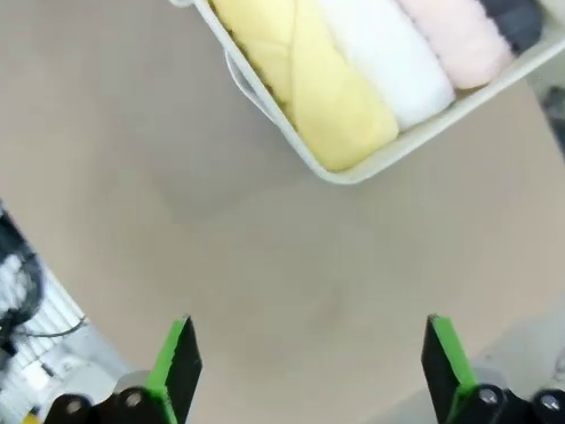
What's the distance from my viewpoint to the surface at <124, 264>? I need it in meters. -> I'd say 0.455m.
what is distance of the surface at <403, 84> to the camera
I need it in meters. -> 0.335m from the camera.
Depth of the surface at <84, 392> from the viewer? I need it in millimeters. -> It's about 561mm away.
